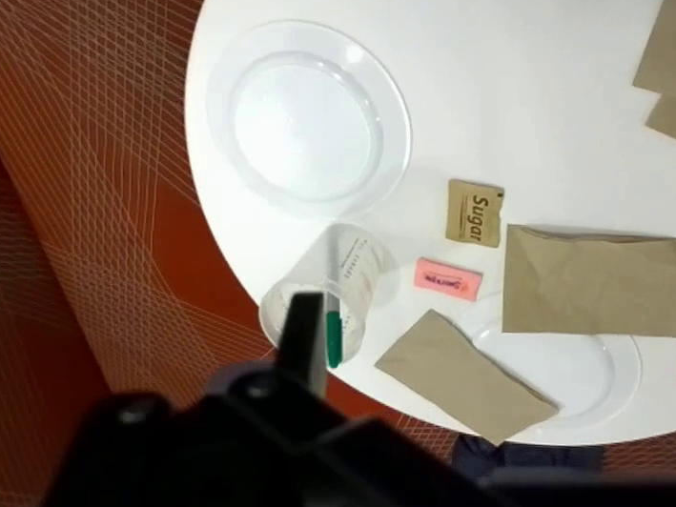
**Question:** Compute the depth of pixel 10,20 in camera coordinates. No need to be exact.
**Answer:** 1.03 meters

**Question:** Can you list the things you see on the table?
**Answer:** Plates, cup, marker, sugar packet, pink packet, brown napkins

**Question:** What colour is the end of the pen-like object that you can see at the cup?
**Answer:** It is green.

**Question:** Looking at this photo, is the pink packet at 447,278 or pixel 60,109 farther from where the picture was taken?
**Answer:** Pixel 60,109

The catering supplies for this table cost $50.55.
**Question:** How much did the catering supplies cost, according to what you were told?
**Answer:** $50.55

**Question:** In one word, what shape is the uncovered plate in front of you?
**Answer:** Round

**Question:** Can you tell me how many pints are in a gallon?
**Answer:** 8 pints

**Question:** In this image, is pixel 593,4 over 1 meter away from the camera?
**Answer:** Nope

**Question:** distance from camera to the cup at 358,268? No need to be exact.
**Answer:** 0.65 meters

